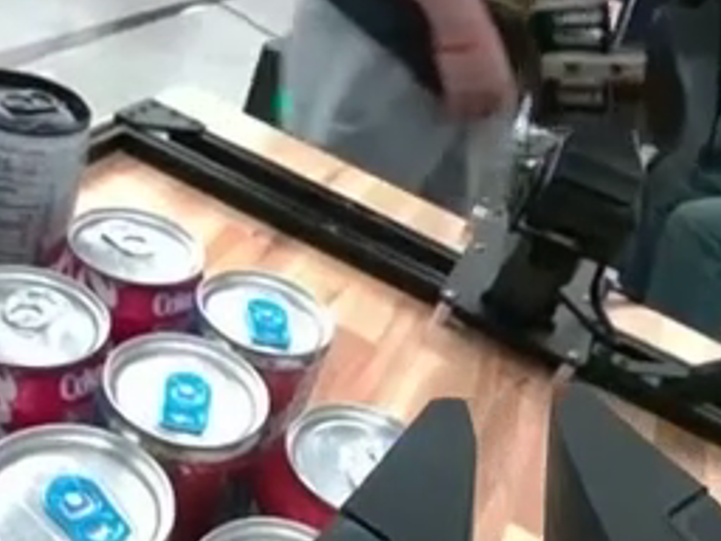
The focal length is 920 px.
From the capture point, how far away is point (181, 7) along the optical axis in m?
3.916

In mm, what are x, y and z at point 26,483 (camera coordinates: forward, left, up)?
(238, 86, -55)

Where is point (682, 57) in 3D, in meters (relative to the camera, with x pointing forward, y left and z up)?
(0.356, -0.127, 0.084)

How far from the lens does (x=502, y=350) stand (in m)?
0.729

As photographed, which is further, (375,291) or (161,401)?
(375,291)

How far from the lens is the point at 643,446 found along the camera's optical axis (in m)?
0.088

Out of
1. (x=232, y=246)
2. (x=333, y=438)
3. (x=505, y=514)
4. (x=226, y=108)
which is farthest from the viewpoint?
(x=226, y=108)

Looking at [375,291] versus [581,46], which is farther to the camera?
[375,291]

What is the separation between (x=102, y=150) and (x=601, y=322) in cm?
44.1

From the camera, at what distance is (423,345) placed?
0.699m

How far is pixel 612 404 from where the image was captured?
28.37 inches

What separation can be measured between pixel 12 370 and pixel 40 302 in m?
0.037

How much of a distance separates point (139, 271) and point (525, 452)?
360mm

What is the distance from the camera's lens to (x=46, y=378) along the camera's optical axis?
0.292 meters

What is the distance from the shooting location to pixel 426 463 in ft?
0.277

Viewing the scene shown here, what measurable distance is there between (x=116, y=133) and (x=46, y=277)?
0.483m

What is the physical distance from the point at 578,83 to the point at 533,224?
0.284 meters

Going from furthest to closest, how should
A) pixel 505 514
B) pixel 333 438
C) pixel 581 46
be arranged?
1. pixel 505 514
2. pixel 581 46
3. pixel 333 438

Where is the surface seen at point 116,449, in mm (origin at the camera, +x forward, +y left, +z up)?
(257, 68, -50)

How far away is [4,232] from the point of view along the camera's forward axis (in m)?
0.357

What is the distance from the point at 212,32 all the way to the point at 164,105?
10.036 feet

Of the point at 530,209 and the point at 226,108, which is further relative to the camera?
the point at 226,108

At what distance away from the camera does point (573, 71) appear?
0.407 meters
